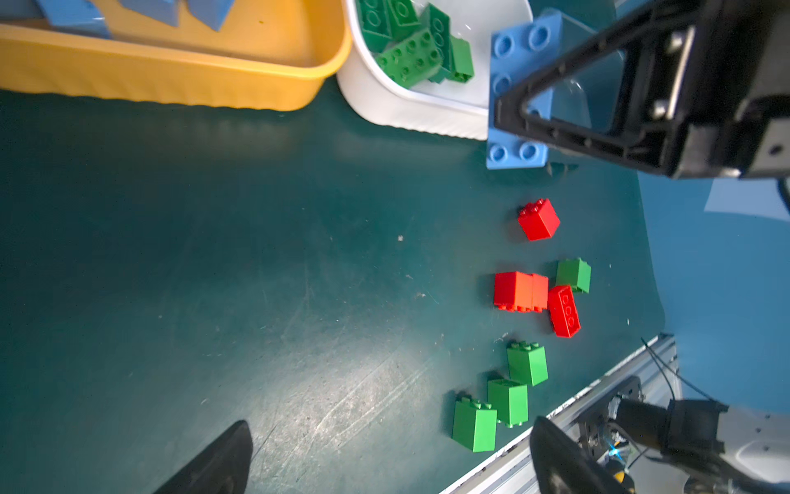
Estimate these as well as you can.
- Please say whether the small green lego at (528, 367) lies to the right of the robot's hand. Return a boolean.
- True
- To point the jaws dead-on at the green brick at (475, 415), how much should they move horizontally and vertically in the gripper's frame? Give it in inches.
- Right by 3.6 inches, then down by 6.6 inches
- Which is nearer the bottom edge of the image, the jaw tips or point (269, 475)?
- Point (269, 475)
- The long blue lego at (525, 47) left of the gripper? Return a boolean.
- False
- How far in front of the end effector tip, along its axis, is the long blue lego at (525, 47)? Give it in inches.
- 4.0 inches
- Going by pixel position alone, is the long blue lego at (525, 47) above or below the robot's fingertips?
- Above
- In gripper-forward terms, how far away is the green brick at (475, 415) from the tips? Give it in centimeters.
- 13.0 centimeters
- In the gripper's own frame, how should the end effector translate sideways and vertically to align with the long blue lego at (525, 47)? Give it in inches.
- Right by 2.7 inches, then up by 4.6 inches
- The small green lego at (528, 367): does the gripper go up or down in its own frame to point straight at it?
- Down
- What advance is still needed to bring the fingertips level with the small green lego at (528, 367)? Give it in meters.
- 0.187 meters
